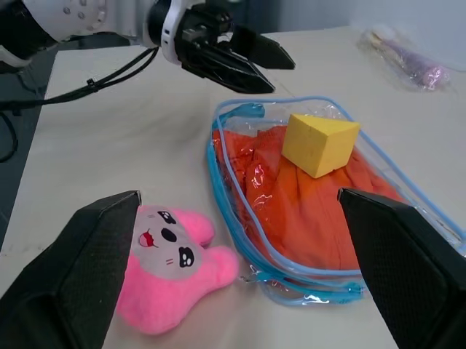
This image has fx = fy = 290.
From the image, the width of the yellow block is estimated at 7 cm.
